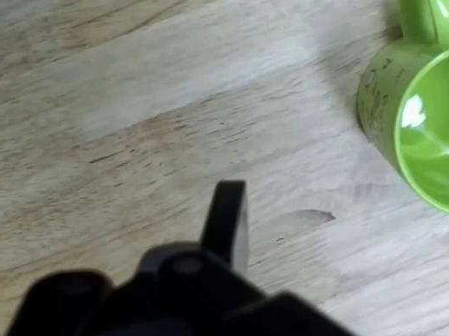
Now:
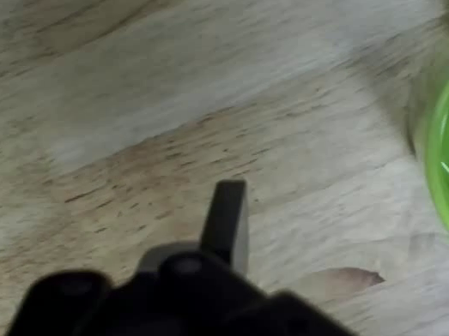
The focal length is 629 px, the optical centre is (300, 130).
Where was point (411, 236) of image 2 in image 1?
[355, 186]
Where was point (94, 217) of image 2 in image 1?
[114, 174]
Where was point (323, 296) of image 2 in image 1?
[291, 230]
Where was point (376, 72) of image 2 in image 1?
[336, 68]
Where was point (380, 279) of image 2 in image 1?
[332, 217]
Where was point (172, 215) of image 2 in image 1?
[178, 172]
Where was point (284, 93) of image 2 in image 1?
[268, 81]
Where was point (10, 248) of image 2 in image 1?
[40, 200]
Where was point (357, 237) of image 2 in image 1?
[317, 188]
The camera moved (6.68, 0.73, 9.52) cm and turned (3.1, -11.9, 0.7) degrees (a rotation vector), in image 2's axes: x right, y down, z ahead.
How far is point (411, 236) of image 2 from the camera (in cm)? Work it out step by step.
In image 1: (355, 186)
Lens distortion: small
With the camera's turn undone = (355, 186) rotated by (-3.1, 11.9, -0.7) degrees = (493, 222)
Disparity in x = 493 - 411 = 82 px
Pixels from centre = 493 - 300 = 193 px
Depth = (focal length * move right - pixels from centre * move ahead) / disparity = (629 * 6.68 - 193 * 9.52) / 82 = (4201.72 - 1837.36) / 82 = 2364.36 / 82 = 28.8 cm
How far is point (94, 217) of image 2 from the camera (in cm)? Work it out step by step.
In image 1: (114, 174)
Lens distortion: small
With the camera's turn undone = (114, 174) rotated by (-3.1, 11.9, -0.7) degrees = (250, 208)
Disparity in x = 250 - 94 = 156 px
Pixels from centre = 250 - 300 = -50 px
Depth = (focal length * move right - pixels from centre * move ahead) / disparity = (629 * 6.68 - (-50) * 9.52) / 156 = (4201.72 - (-476)) / 156 = 4677.72 / 156 = 30.0 cm
